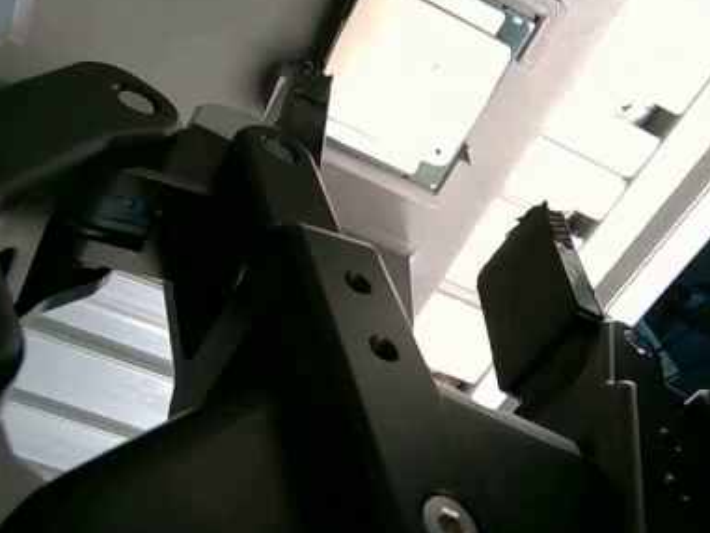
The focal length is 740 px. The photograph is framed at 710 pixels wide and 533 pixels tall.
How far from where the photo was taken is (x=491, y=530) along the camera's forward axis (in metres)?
0.070

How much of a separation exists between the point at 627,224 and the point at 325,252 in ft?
0.568

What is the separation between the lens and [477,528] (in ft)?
0.229

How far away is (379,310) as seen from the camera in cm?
9.2

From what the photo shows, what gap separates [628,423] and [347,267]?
4.5 centimetres

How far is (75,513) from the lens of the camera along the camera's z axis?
0.197ft

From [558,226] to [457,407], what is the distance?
0.247 feet

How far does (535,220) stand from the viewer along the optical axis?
0.159 meters

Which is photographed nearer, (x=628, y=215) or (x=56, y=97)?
(x=56, y=97)

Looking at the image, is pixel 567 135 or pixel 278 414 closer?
pixel 278 414

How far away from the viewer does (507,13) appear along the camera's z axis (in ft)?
0.615

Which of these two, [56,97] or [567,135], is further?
[567,135]

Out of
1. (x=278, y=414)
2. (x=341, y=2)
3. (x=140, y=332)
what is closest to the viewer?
(x=278, y=414)

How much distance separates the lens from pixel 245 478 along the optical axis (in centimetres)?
7.1

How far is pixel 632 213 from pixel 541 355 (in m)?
0.122

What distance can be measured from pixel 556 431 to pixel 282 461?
0.178 ft

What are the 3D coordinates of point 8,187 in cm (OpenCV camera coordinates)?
(-3.9, -0.9, 8.4)

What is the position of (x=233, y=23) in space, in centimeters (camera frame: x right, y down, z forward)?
(-3.2, -6.5, 20.3)

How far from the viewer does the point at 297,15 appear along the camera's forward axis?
0.202 metres

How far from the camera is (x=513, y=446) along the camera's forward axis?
92 millimetres

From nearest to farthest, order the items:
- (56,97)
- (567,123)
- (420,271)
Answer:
(56,97) < (567,123) < (420,271)

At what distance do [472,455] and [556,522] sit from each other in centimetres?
1.2

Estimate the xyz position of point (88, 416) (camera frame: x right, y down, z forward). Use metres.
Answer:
(-0.107, 0.060, 0.294)
